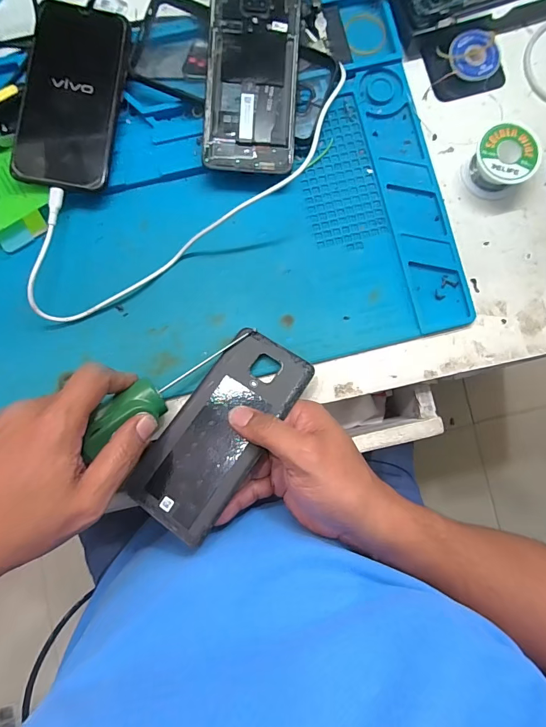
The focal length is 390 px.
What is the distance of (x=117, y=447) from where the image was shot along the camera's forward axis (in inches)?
10.04

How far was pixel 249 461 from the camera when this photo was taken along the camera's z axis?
28.8 cm

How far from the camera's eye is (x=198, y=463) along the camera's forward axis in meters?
0.296

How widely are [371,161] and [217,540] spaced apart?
1.127 ft

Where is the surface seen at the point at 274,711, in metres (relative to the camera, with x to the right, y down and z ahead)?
(0.001, 0.166, 0.184)

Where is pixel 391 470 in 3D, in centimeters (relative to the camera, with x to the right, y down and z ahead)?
(15.4, 13.9, 50.4)

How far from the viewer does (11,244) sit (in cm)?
32.8

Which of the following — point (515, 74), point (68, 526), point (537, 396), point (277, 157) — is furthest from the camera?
point (537, 396)

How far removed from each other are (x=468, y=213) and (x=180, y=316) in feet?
0.889

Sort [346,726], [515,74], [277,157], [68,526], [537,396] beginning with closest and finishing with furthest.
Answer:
[346,726] → [68,526] → [277,157] → [515,74] → [537,396]

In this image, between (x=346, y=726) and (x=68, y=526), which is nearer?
(x=346, y=726)

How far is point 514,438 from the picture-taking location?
117.4 centimetres

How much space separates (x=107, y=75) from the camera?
322 mm

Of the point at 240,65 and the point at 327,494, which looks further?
the point at 240,65

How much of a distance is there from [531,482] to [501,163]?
1.134m

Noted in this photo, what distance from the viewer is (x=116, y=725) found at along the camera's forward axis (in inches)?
7.39

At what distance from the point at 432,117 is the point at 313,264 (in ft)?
0.580

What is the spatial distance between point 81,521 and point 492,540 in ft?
0.966

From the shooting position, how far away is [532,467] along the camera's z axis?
1.152 meters

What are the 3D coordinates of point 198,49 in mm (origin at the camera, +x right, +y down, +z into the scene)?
(-66, -278, 342)

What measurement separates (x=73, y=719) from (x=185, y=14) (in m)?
0.510

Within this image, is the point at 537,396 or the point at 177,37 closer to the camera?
the point at 177,37

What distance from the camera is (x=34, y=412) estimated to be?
23.4cm
